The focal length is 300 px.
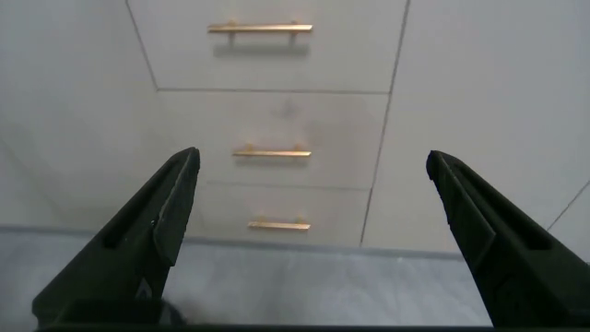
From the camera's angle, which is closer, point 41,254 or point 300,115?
point 300,115

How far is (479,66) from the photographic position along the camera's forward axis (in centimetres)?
44.3

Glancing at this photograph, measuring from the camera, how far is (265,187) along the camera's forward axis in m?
0.689

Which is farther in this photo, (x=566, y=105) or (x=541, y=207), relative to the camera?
(x=541, y=207)

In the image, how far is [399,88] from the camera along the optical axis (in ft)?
1.578

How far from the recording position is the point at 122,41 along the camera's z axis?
462 millimetres

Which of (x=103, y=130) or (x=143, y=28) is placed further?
(x=103, y=130)

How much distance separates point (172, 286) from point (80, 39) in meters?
0.629

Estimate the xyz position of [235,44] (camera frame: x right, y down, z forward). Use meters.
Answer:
(-0.086, -0.182, 0.451)

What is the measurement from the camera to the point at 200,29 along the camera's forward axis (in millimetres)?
438

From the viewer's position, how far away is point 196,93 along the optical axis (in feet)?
1.707

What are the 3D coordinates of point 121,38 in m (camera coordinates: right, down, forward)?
(-0.261, -0.195, 0.457)

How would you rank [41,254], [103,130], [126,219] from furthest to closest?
[41,254] > [103,130] > [126,219]

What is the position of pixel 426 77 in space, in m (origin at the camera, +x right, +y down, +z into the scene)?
(0.206, -0.136, 0.464)

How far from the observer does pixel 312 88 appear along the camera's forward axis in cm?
49.5

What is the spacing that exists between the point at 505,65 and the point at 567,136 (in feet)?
0.689

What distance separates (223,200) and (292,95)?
34.9cm

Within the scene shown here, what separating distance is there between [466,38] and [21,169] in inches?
37.57

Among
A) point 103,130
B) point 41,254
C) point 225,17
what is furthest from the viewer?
point 41,254

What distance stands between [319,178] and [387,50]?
300 millimetres

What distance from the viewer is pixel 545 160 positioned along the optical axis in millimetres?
562

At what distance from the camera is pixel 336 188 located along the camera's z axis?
66.8cm

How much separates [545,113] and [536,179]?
173 millimetres
